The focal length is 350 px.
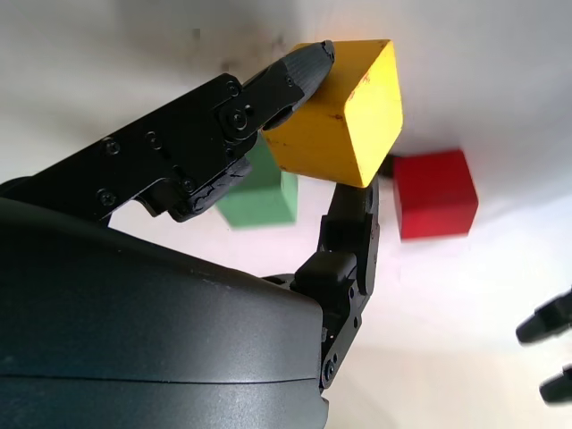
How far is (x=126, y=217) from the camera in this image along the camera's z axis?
33.3 centimetres

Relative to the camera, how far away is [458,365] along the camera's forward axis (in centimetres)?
79.9

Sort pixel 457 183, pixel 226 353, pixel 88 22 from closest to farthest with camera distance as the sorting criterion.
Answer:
1. pixel 226 353
2. pixel 88 22
3. pixel 457 183

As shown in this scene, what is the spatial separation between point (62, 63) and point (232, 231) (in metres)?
0.200

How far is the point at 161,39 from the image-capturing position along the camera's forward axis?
0.602ft

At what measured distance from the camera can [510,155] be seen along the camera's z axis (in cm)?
25.1

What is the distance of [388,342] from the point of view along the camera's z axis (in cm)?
73.7

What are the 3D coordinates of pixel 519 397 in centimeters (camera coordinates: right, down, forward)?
(50.8, 40.8, 78.0)

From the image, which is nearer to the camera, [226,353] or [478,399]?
[226,353]

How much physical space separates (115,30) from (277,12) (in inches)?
3.33

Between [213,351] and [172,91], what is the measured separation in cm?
18.5

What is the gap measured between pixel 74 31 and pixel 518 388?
3.263 feet

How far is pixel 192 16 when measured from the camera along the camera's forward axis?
173 millimetres

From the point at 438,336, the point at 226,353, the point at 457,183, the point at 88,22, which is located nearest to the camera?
the point at 226,353

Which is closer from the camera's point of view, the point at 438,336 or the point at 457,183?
the point at 457,183

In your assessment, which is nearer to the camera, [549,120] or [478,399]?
[549,120]

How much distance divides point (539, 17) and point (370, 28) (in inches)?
3.20

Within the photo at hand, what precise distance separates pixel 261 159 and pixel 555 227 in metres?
0.292

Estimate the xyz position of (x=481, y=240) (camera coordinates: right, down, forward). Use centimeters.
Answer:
(19.2, 2.6, 35.7)

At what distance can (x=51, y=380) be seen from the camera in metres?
0.047

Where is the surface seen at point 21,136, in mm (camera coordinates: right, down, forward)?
(-190, -55, 243)

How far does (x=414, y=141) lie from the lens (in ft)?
0.792

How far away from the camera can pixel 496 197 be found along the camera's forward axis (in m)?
0.293
